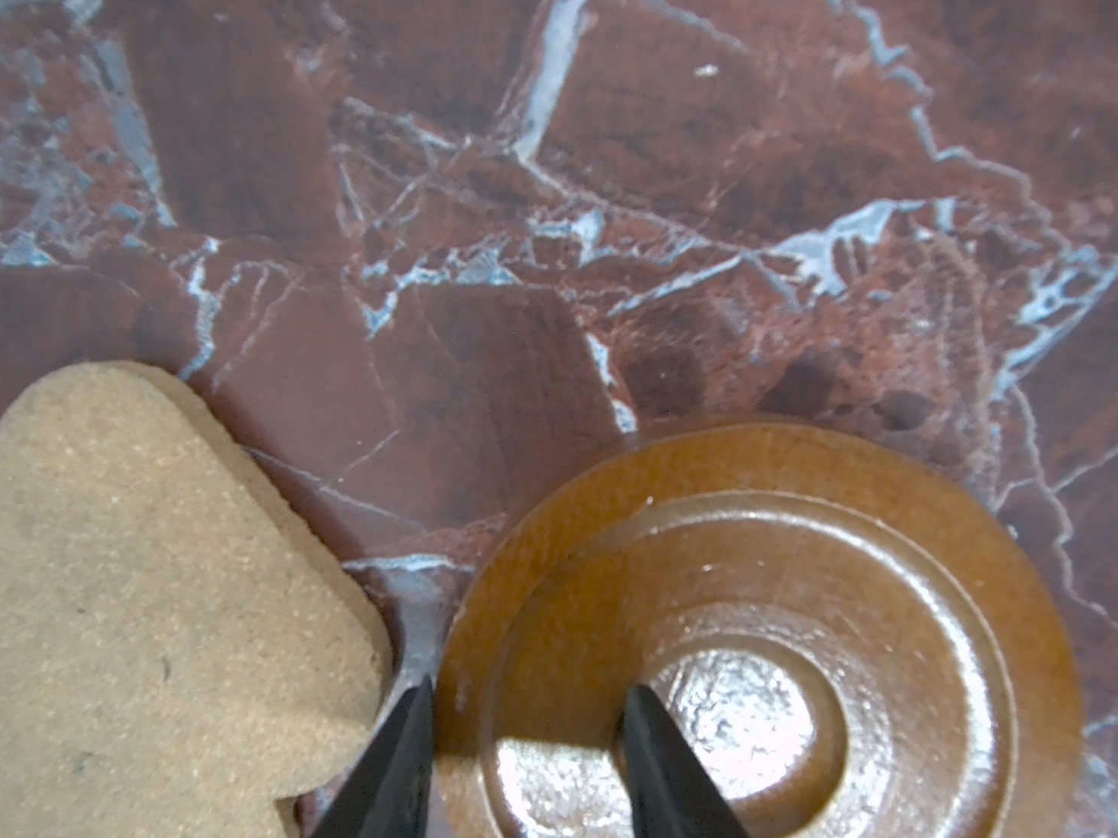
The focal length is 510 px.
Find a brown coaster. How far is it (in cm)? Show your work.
Pixel: (762, 568)
Edges: (446, 652), (1070, 652)
Span in the image = 1070 - 446 = 624 px
Real span: about 10.2 cm
Distance from the camera = focal length * real span / span in the image = 510 * 10.2 / 624 = 8.3 cm
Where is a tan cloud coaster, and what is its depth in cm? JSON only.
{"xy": [113, 672], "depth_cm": 10.4}
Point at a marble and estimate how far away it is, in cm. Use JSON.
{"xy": [478, 220], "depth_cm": 9.0}
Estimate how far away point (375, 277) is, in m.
0.093
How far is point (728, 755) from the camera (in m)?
0.096
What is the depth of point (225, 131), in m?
0.092
